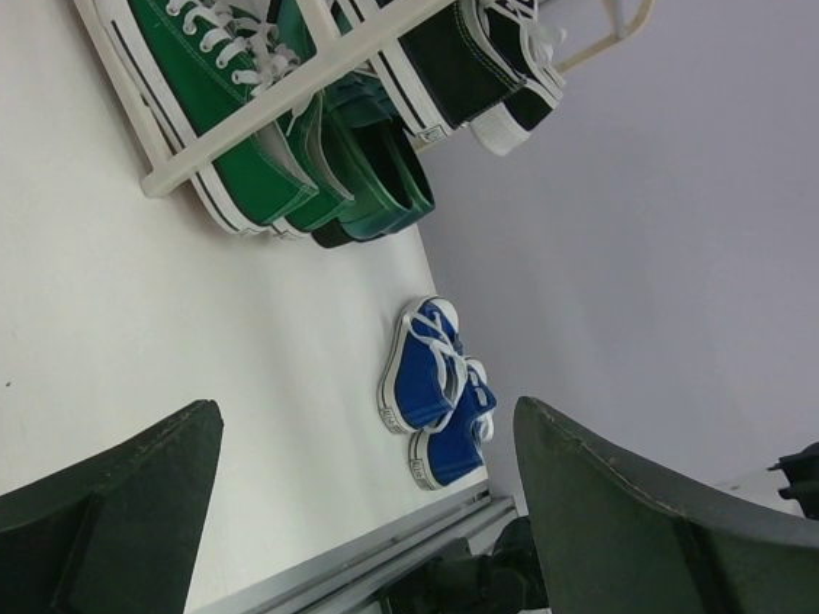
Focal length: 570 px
the black sneaker located at (443, 74) depth (from camera) (centimetres): 37.8
lateral move to align with the black sneaker located at (443, 74) (centimetres; use signs: + is right): +5.1
